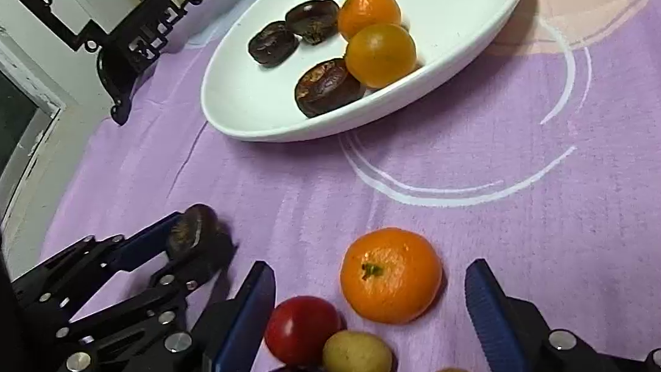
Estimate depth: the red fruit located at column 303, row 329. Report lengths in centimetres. Approximately 13.5 cm
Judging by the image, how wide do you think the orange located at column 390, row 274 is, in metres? Approximately 0.039 m
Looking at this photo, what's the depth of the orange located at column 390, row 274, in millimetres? Approximately 129 mm
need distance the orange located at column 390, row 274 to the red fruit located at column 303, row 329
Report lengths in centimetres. Approximately 4.2 cm
